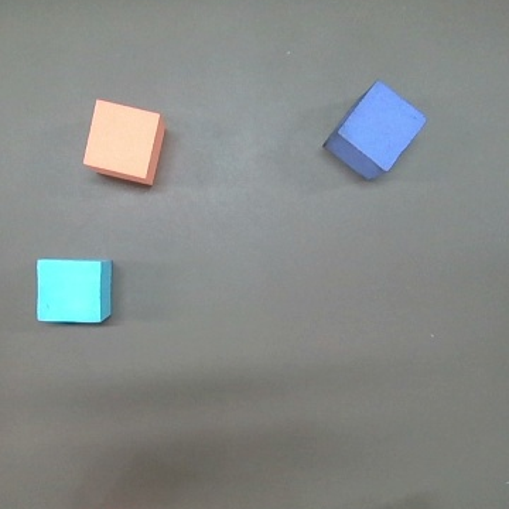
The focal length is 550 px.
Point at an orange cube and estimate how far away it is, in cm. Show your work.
Location: (126, 133)
Edges: (116, 177), (132, 107)
Size in pixels = √((132 − 116)² + (177 − 107)²) = 72 px
Physical size ≈ 6.5 cm
Depth = focal length × physical size ÷ size in pixels = 550 × 6.5 ÷ 72 = 49.7 cm
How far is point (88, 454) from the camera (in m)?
0.605
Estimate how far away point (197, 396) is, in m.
0.593
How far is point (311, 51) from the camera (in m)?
0.542
